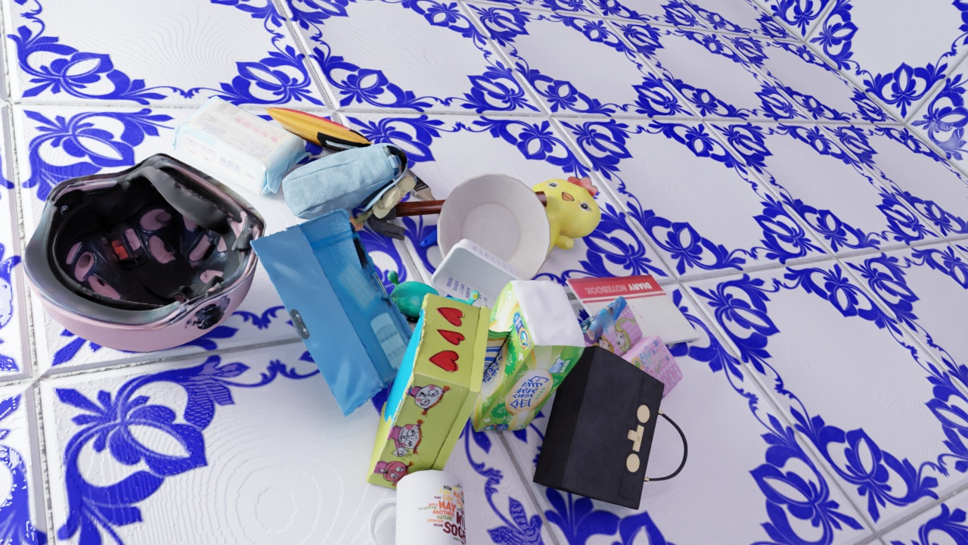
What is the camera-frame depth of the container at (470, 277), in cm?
103.3
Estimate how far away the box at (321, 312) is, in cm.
85.4
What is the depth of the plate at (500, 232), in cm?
109.8
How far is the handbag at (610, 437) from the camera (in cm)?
89.4
